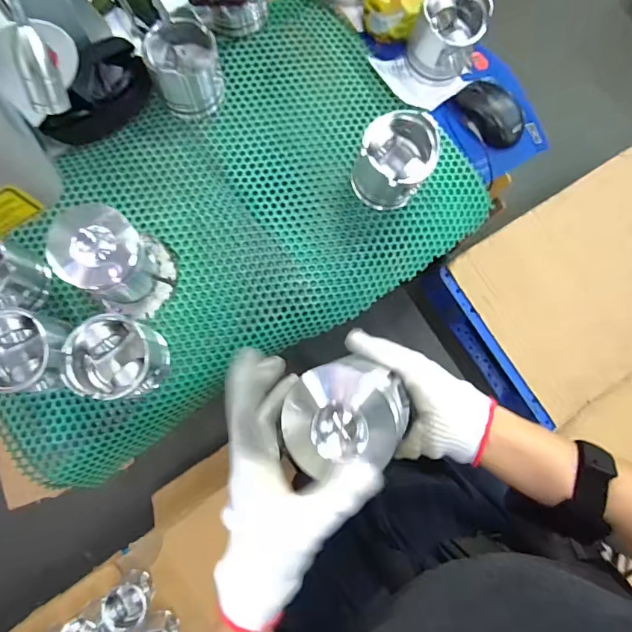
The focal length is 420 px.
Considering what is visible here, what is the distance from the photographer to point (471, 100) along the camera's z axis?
0.65 meters

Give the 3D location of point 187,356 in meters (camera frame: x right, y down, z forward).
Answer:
(-0.165, 0.052, 0.535)

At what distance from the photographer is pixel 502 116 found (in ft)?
2.09

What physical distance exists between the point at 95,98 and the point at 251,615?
627 mm

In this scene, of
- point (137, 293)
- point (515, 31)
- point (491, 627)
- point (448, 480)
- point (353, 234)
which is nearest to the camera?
point (491, 627)

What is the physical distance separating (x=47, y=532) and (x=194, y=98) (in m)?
1.50

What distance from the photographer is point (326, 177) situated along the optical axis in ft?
1.96

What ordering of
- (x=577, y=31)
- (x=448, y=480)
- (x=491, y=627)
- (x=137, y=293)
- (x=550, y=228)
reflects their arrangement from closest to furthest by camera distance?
(x=491, y=627)
(x=448, y=480)
(x=137, y=293)
(x=550, y=228)
(x=577, y=31)

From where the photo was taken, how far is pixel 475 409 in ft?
1.21

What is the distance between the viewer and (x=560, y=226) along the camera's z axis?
1.30 meters

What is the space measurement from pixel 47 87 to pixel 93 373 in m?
0.30

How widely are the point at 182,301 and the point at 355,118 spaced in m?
0.36

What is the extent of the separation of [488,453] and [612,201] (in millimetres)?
1225

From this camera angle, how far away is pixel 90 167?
565 mm

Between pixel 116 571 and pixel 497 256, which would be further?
pixel 497 256

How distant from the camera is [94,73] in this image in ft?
1.81

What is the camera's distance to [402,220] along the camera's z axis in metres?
0.60

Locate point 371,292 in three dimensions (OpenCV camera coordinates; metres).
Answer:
(0.078, -0.033, 0.611)

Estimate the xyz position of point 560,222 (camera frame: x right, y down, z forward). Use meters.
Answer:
(0.722, -0.277, 1.298)

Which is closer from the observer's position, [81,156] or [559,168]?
[81,156]

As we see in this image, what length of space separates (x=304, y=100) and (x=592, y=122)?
4.529ft

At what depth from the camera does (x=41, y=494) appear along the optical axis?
3.959ft
